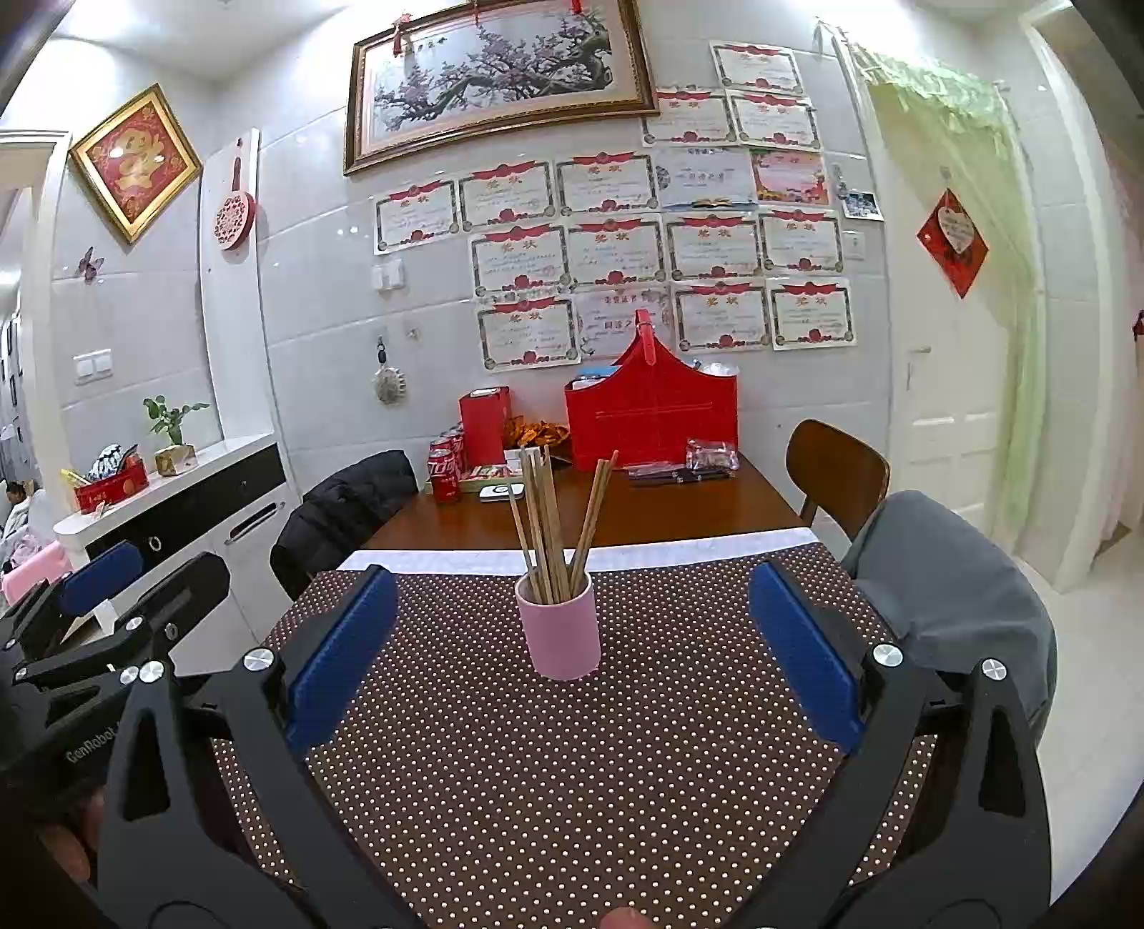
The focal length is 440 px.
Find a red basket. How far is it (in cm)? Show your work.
Pixel: (657, 404)
Opposite edges: (565, 395), (736, 379)
Size in pixels = sqrt((736 - 565)**2 + (395 - 379)**2) = 172 px
Real size ~ 40.6 cm
Distance from the camera = focal length * real size / size in pixels = 440 * 40.6 / 172 = 103.9 cm
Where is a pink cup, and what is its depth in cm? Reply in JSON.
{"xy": [562, 633], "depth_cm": 41.2}
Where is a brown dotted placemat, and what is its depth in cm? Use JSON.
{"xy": [510, 798], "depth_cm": 28.6}
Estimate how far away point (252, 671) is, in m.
0.062
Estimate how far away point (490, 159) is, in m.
1.058
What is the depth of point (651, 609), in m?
0.536
